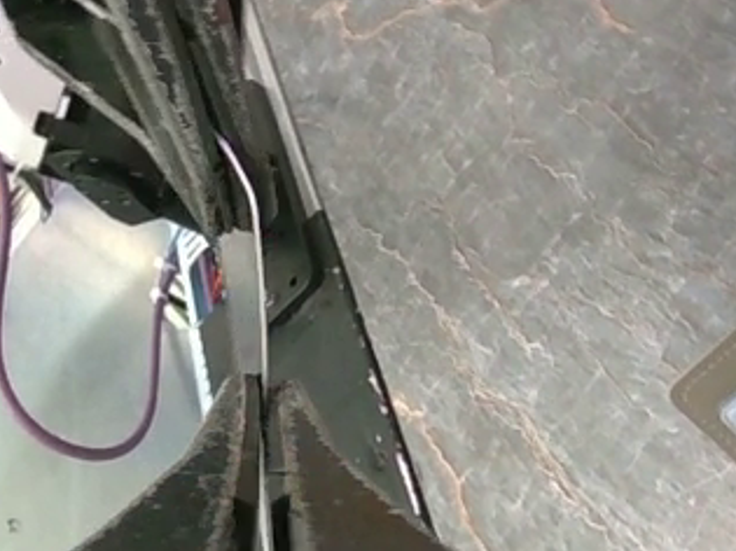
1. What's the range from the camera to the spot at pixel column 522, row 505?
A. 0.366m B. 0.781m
A
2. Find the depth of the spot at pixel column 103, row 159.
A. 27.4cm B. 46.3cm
B
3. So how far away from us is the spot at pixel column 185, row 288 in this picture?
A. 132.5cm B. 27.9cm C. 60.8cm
C
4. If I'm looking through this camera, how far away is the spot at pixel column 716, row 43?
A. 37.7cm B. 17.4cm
A
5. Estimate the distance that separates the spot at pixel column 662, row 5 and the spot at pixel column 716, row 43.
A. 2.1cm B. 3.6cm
B
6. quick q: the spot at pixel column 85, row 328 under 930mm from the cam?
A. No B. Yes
B
